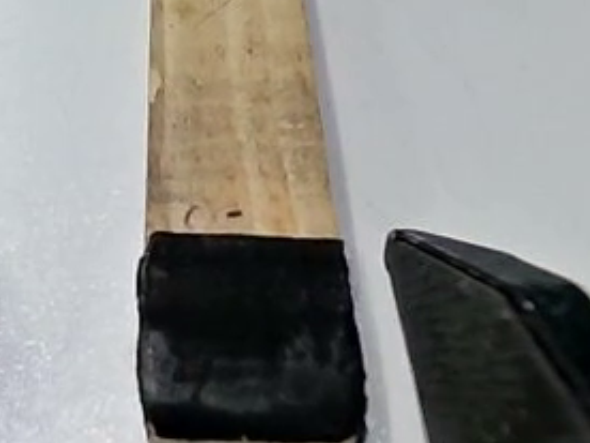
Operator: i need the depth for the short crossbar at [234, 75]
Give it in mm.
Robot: 95 mm
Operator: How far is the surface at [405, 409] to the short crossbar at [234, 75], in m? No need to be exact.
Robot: 0.05 m
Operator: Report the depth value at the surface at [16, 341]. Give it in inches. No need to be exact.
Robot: 3 in
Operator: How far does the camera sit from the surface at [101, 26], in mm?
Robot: 111 mm
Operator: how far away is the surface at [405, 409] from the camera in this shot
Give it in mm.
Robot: 85 mm
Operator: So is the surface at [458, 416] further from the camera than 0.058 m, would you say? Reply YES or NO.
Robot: YES
